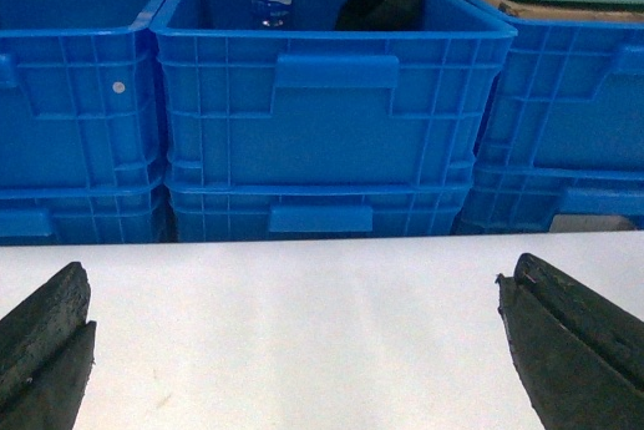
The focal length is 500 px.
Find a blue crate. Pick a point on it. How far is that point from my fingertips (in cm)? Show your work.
Where the fingertips would meet: pixel (301, 282), depth ≈ 10.0 cm
Blue crate: pixel (313, 105), depth ≈ 45.4 cm
Ahead = object depth − fingertip depth = 45.4 − 10.0 = 35.4 cm
Right of the fingertips ≈ 4.1 cm
Down from the fingertips ≈ -8.0 cm
Distance = √(ahead² + right² + down²) = √(35.4² + 4.1² + (-8.0)²) = 36.5 cm
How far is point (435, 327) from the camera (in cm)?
41.8
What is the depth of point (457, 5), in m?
0.534
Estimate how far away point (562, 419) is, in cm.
8.9
